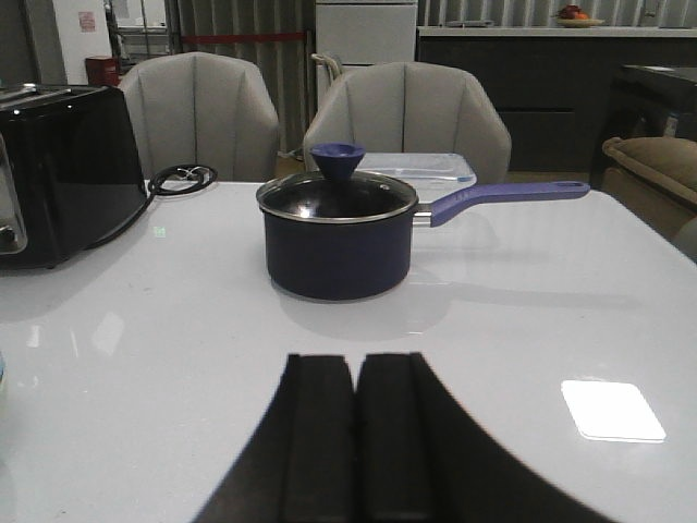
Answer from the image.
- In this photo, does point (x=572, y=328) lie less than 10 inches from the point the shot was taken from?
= no
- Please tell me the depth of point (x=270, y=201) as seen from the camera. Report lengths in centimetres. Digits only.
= 56
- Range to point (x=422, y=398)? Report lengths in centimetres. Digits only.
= 10
